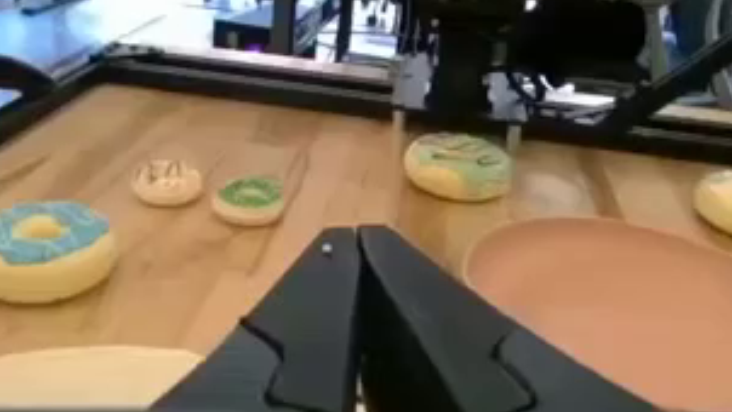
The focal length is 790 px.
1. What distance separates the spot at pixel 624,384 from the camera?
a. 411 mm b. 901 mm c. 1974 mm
a.
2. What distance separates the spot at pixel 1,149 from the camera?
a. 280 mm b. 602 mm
b.
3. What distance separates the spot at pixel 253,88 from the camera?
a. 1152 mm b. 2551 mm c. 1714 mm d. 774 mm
d.
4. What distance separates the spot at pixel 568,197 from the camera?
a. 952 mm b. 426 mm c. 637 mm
c.
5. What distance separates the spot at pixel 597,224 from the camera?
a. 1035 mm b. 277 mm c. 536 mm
c.
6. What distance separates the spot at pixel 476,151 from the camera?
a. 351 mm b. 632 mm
b.
